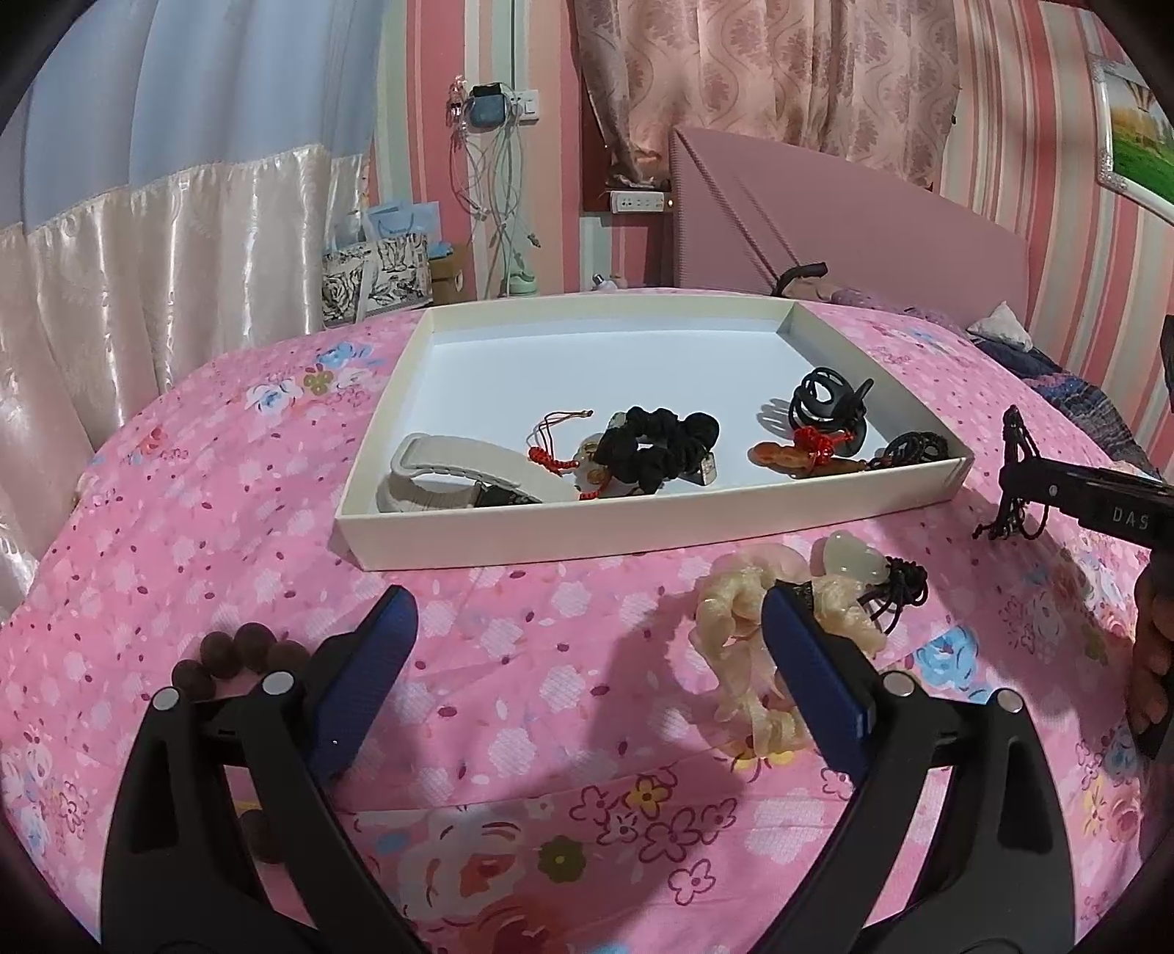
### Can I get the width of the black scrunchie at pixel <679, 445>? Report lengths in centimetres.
~4.3 centimetres

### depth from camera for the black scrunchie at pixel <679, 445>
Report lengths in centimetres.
~20.6 centimetres

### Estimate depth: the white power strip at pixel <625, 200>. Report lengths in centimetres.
~101.7 centimetres

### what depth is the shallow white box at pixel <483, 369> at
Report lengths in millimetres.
~312 millimetres

